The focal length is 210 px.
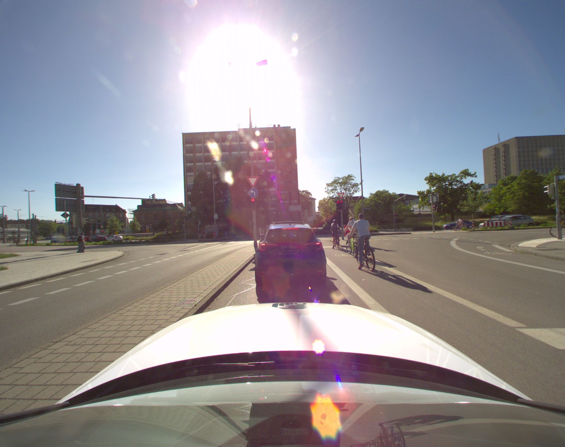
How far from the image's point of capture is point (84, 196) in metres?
19.6

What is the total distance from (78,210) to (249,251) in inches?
744

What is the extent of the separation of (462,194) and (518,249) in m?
39.4

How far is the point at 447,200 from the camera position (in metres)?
43.5

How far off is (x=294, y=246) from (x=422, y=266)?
5082mm

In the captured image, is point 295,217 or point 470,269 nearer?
point 470,269

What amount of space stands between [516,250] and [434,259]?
506 cm

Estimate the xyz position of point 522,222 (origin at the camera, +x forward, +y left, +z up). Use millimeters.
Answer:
(25249, -28190, 31)

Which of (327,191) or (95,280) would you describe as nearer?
(95,280)

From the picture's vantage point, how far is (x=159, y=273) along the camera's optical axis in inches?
280

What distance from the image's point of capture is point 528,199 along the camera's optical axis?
148 ft

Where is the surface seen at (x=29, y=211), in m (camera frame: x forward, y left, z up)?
(57.72, 70.06, 2.97)

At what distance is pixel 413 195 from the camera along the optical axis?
72.1 meters

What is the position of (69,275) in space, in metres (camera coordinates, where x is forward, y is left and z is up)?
(8.01, 8.21, -1.99)

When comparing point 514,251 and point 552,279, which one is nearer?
point 552,279

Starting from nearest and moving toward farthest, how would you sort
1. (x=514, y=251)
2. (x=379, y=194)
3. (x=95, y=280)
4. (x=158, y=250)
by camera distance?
(x=95, y=280)
(x=514, y=251)
(x=158, y=250)
(x=379, y=194)

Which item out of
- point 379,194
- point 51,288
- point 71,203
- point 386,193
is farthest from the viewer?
point 379,194

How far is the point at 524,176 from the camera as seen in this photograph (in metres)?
46.6

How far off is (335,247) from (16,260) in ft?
72.6

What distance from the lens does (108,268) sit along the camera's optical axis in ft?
29.4

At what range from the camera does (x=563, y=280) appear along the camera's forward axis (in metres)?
5.20

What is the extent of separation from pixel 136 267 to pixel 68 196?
682 inches

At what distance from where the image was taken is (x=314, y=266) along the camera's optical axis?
493 cm
